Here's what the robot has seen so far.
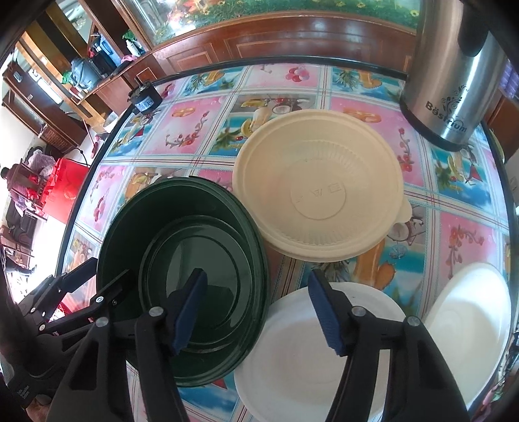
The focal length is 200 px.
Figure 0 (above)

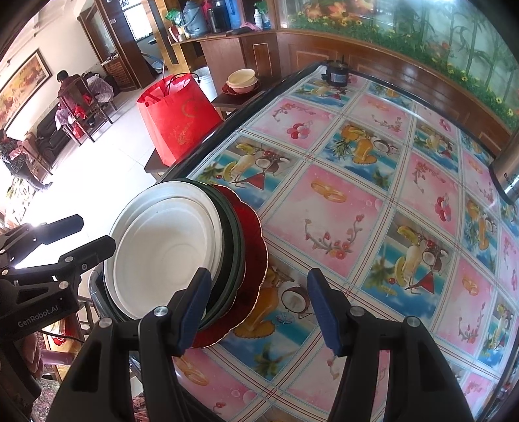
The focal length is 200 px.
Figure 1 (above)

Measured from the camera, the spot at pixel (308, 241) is 24.1 centimetres away.
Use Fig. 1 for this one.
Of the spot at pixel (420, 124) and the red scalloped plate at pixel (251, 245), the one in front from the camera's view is the red scalloped plate at pixel (251, 245).
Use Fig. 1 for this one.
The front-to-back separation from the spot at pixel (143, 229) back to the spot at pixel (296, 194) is 6.6 centimetres.
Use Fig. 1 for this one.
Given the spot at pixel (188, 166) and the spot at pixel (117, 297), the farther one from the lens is the spot at pixel (188, 166).
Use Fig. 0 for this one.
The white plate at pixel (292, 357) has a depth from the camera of 13.9 centimetres.
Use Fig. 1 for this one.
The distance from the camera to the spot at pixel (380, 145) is 30.0 centimetres.
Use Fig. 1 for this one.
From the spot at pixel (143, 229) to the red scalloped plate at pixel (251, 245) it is 12.8 centimetres.
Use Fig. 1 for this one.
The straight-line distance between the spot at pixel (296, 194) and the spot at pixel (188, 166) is 19.2 centimetres.
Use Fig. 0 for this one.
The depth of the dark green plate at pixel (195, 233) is 20.1 centimetres.
